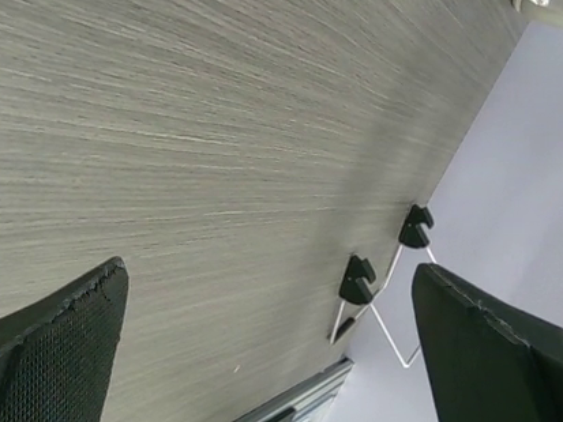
The surface at (370, 78) to the surface at (423, 320), how far?
Approx. 0.340m.

distance from the surface at (146, 266) to the surface at (321, 150)?
Approx. 0.179m.

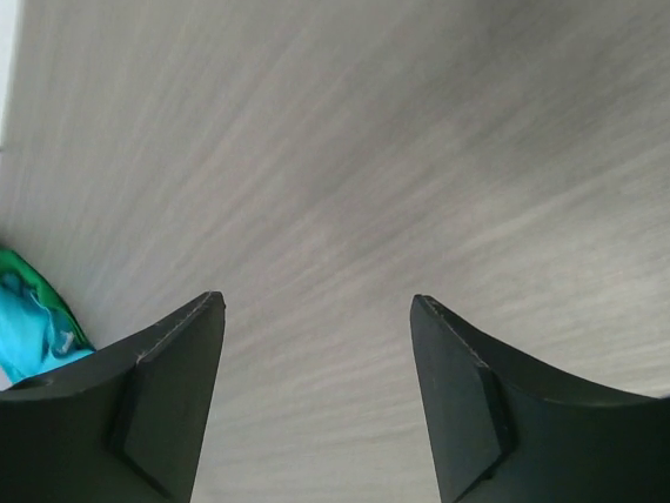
The surface at (596, 248) to the surface at (389, 38), how far?
Approx. 0.123m.

distance from the surface at (199, 116) to the surface at (595, 12)?
Approx. 0.220m.

